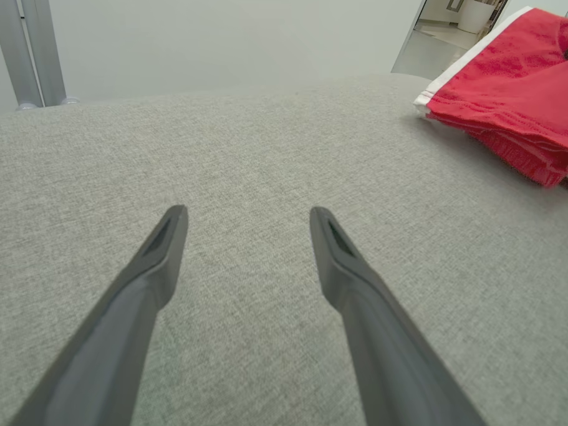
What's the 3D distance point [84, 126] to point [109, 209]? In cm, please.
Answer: about 10.4 centimeters
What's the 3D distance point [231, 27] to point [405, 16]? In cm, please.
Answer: about 60.1 centimeters
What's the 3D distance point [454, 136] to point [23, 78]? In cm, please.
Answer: about 59.4 centimeters
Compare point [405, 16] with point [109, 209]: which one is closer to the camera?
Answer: point [109, 209]
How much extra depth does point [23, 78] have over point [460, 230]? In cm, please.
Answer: about 19.6 centimeters
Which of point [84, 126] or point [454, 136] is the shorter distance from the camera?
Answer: point [84, 126]
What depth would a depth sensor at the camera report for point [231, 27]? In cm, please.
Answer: about 57.9 centimeters
